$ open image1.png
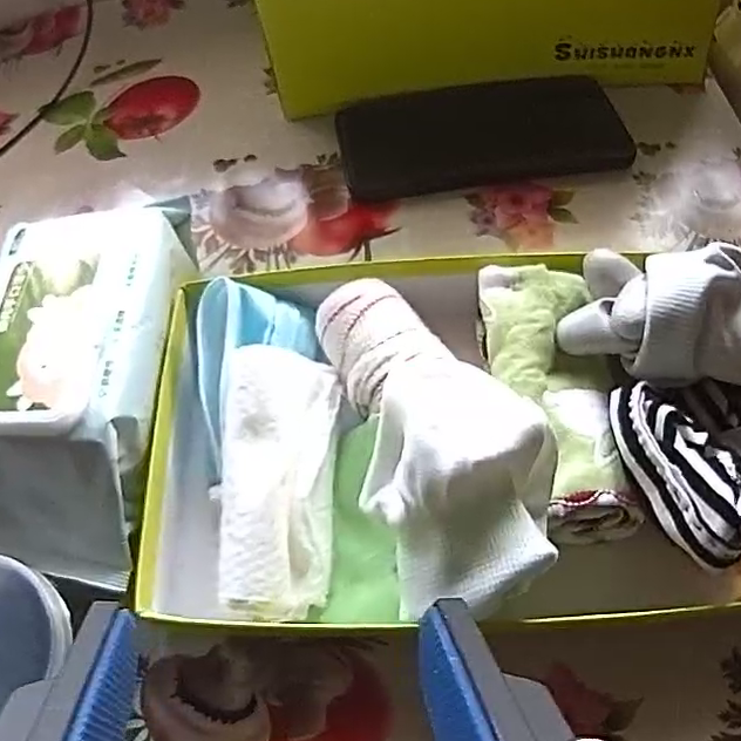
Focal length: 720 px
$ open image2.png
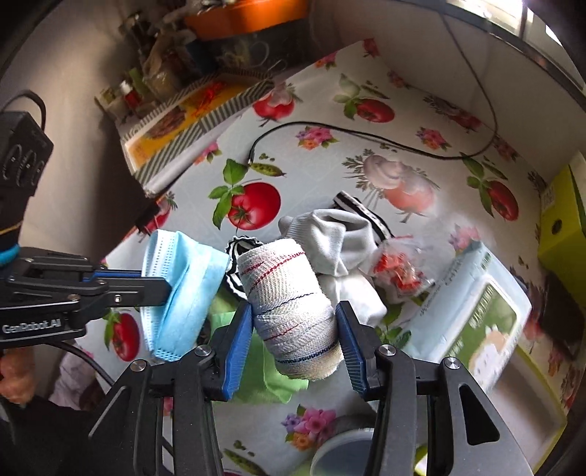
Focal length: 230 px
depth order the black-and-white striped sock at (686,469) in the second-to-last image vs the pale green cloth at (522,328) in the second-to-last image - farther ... pale green cloth
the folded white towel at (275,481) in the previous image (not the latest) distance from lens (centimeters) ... 26.4
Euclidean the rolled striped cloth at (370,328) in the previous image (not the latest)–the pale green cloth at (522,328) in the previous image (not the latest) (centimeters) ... 6.0
